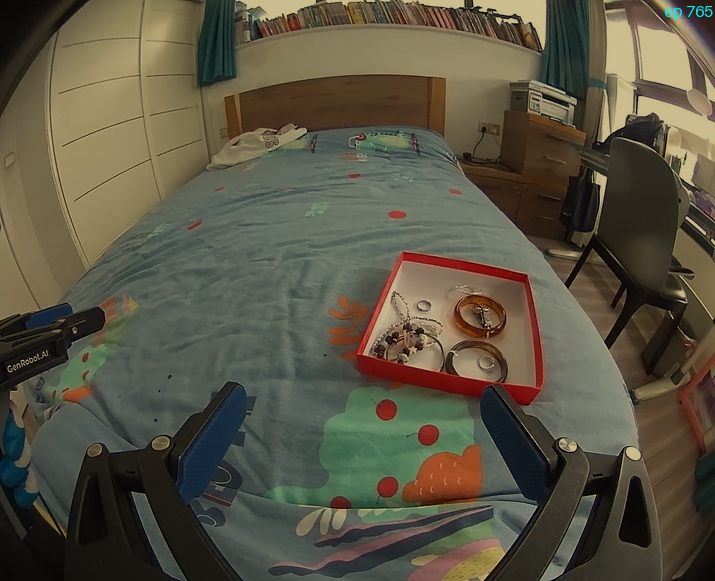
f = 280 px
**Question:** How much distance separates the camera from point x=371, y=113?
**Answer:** 5.0 feet.

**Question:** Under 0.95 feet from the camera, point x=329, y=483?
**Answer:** Yes.

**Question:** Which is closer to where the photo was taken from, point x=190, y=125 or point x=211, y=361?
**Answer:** Point x=211, y=361.

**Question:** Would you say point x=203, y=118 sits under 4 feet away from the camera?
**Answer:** No.

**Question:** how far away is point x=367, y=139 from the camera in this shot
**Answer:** 4.3 feet.

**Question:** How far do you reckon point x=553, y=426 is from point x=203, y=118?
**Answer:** 8.5 feet.

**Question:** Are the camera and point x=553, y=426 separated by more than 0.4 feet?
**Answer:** Yes.

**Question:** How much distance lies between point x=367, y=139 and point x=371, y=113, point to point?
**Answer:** 1.4 feet.

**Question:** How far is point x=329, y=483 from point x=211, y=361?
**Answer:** 0.7 feet.

